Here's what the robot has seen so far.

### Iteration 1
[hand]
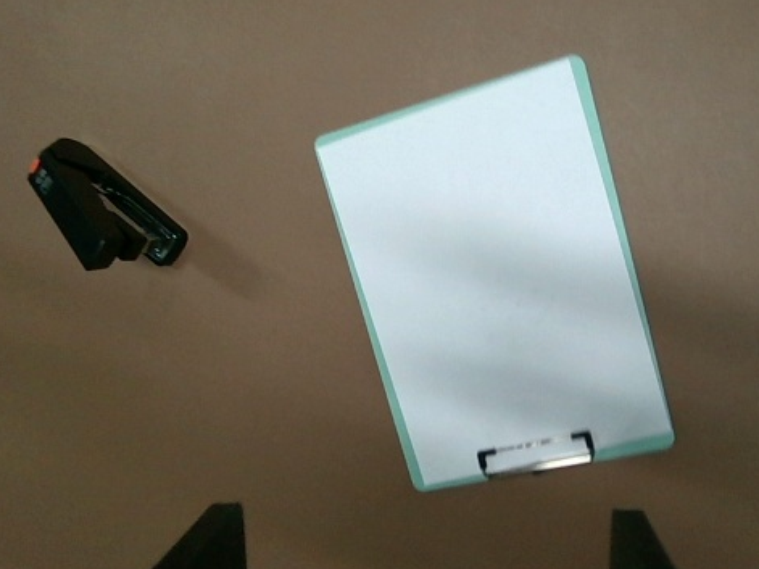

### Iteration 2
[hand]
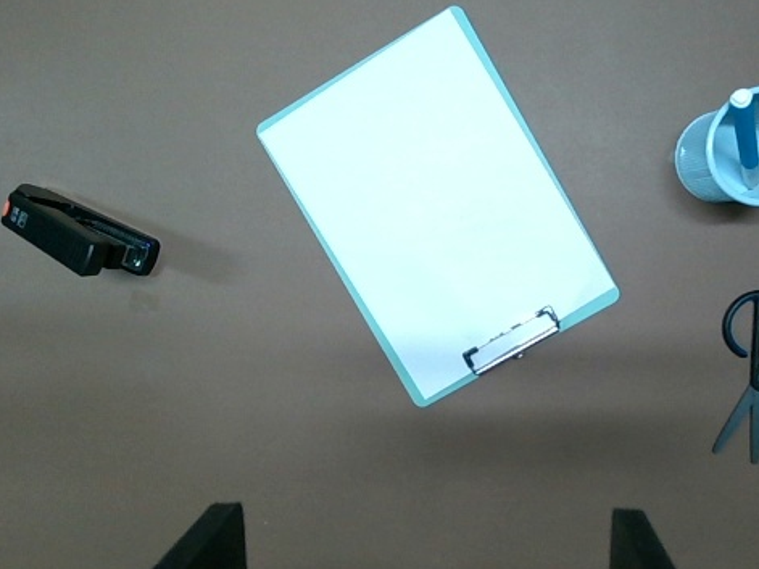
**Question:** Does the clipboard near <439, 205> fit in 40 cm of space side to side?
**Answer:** Yes

